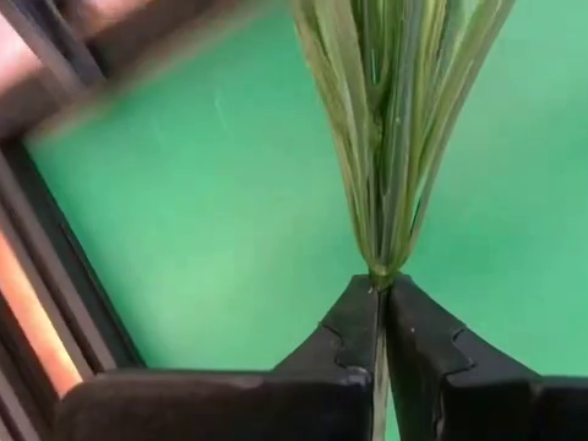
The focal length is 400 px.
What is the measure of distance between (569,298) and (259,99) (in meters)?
0.170

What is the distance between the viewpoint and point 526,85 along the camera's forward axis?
0.549 ft

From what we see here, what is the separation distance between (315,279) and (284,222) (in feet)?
0.102

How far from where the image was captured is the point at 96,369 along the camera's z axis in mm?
201

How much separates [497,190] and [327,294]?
9.2 cm

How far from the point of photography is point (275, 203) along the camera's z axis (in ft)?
0.629

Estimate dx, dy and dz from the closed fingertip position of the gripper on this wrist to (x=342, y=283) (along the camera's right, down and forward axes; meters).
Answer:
(0.001, 0.010, 0.078)

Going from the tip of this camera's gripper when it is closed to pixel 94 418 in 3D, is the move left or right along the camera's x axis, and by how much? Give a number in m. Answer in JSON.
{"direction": "left", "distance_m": 0.040}

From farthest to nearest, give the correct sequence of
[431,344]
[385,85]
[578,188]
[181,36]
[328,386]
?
[181,36] → [578,188] → [385,85] → [431,344] → [328,386]

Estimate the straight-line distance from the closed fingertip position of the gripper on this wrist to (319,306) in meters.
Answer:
0.084

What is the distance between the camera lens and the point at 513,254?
0.170 meters

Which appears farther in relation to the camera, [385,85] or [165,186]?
[165,186]

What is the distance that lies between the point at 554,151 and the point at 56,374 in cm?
26.0

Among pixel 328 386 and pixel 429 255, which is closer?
pixel 328 386

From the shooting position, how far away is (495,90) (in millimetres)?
170

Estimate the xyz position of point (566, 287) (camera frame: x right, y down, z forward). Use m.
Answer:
(0.123, 0.030, 0.166)

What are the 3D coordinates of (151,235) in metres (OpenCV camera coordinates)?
(-0.070, 0.008, 0.205)

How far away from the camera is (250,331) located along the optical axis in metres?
0.196

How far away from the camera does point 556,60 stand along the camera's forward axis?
0.164m

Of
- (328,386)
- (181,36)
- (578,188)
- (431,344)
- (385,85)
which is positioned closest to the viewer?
(328,386)

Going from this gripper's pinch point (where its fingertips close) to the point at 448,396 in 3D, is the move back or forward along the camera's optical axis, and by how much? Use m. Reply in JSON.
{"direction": "back", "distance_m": 0.058}

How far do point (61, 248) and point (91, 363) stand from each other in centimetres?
5.8

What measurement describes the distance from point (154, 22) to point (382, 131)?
0.144m

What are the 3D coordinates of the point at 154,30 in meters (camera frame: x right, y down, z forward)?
(-0.063, -0.088, 0.190)

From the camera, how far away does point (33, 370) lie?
21.0cm

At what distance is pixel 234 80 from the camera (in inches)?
7.65

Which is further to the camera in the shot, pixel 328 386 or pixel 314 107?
pixel 314 107
